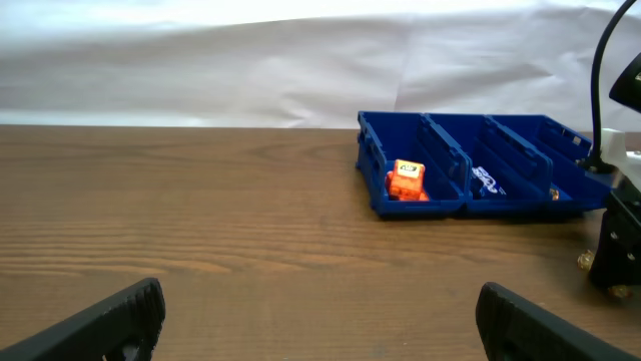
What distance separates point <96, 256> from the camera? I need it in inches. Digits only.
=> 12.8
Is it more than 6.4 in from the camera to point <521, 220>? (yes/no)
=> Yes.
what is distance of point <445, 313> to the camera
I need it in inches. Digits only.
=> 11.3
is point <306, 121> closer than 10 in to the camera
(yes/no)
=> No.
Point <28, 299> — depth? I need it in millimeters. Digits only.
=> 281
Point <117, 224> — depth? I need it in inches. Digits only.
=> 14.4
